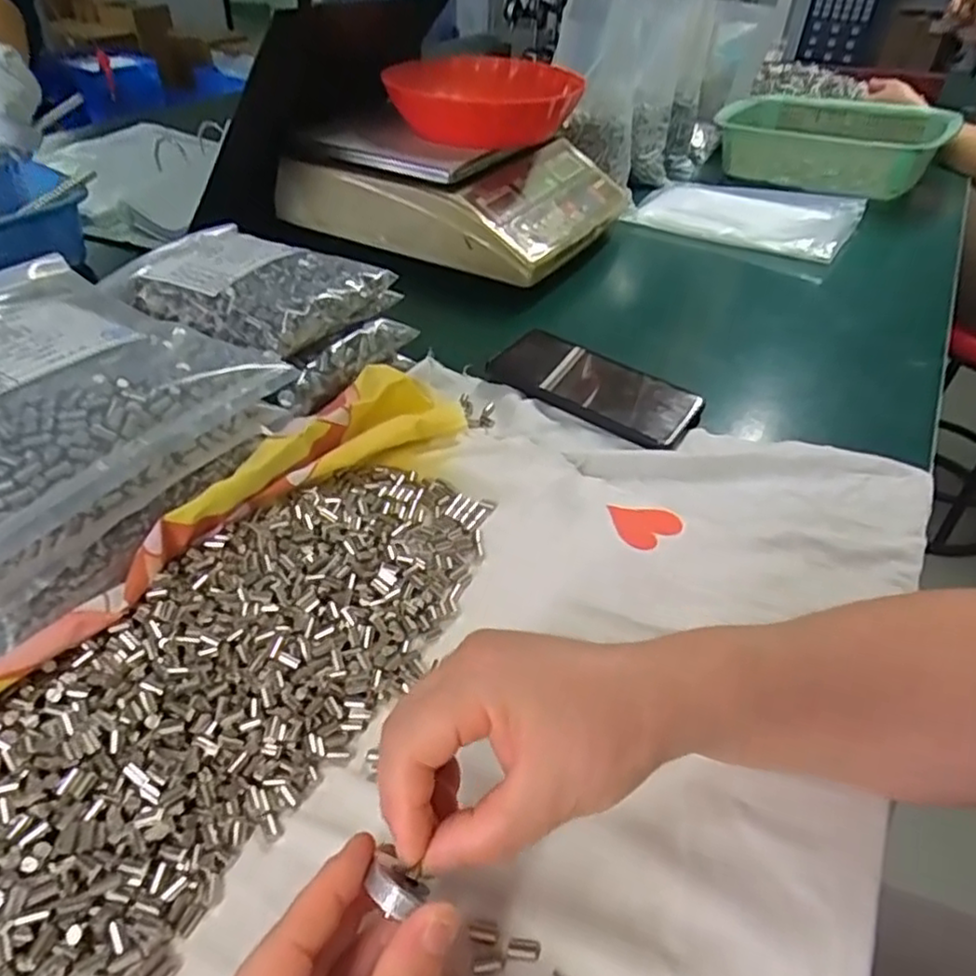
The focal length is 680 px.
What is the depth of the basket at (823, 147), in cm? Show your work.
Edge pixels: (714, 119), (949, 141)
Actual size ≈ 34.0 cm
Size in pixels = √((949 − 714)² + (141 − 119)²) = 236 px
Depth = focal length × actual size ÷ size in pixels = 680 × 34.0 ÷ 236 = 98.0 cm
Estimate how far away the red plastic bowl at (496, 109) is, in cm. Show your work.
Edge pixels: (381, 79), (582, 95)
Actual size ≈ 21.7 cm
Size in pixels = √((582 − 381)² + (95 − 79)²) = 202 px
Depth = focal length × actual size ÷ size in pixels = 680 × 21.7 ÷ 202 = 73.0 cm
